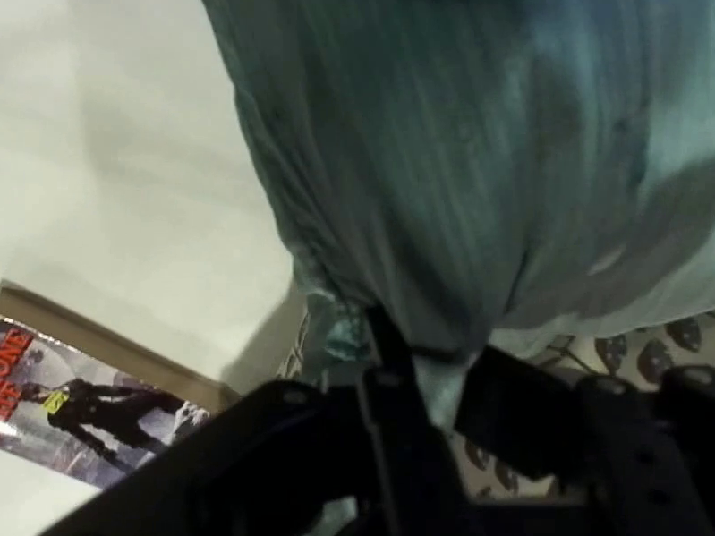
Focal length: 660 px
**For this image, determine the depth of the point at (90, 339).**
16.5 in

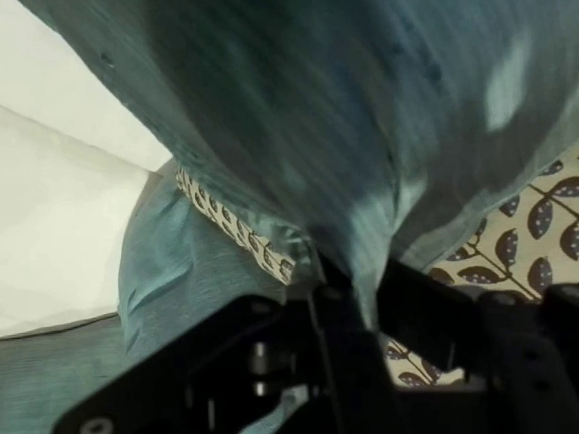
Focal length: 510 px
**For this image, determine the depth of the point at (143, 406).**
3.4 in

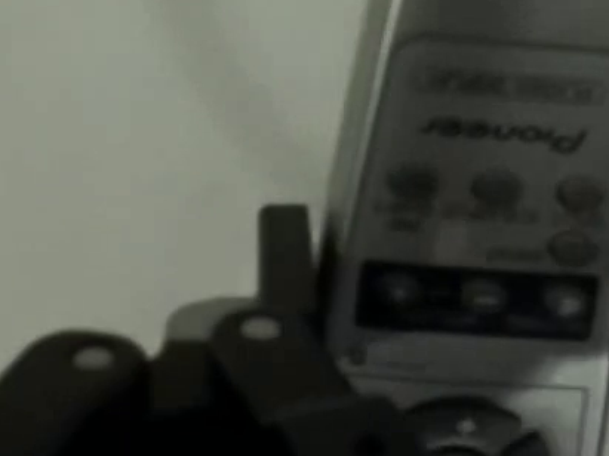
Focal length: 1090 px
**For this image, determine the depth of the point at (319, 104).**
7.2 in

